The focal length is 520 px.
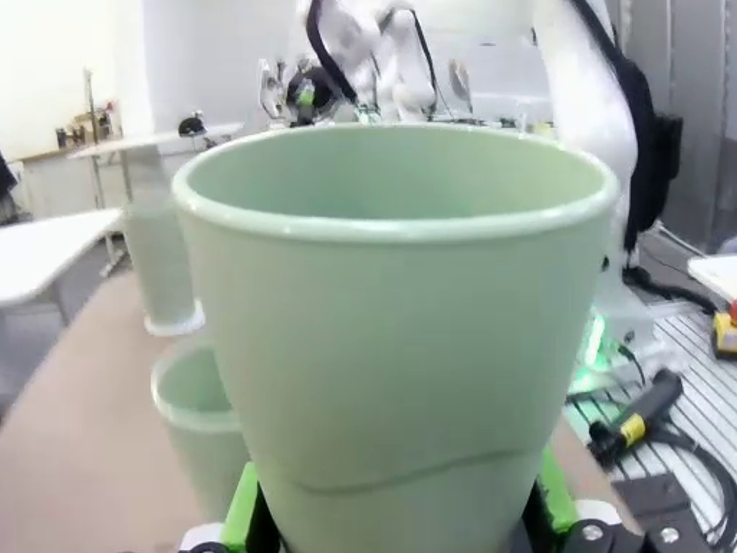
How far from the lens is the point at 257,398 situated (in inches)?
3.00

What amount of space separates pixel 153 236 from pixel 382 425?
22.90 inches

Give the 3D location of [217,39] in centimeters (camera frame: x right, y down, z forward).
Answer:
(-146.8, -226.7, 450.8)

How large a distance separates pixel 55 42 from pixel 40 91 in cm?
45.4

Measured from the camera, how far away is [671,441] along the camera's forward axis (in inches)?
23.10

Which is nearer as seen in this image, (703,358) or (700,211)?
(703,358)

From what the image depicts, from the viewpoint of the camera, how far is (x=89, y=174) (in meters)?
3.61

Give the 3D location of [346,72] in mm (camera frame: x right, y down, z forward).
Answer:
(-43, -370, 896)

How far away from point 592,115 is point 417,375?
64.1 cm

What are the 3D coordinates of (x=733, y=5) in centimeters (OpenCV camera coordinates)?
(228.6, -178.1, 241.4)

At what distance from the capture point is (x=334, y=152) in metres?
0.12

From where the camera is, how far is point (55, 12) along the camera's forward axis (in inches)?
141.00

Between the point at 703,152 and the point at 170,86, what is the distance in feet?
13.19

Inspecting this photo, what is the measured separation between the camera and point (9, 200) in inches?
148.92

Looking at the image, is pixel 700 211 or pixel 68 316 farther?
pixel 700 211

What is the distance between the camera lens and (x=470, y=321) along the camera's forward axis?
0.06 metres

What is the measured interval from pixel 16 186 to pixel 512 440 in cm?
475.9

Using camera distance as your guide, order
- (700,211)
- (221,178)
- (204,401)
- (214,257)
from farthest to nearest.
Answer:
(700,211), (204,401), (221,178), (214,257)

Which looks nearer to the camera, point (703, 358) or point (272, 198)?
point (272, 198)

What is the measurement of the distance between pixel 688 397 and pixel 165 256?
76.6cm

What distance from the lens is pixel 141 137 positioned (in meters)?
3.40

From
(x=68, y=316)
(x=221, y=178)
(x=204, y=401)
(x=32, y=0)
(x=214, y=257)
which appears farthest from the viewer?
(x=32, y=0)

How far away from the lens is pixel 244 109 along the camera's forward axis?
483.3cm
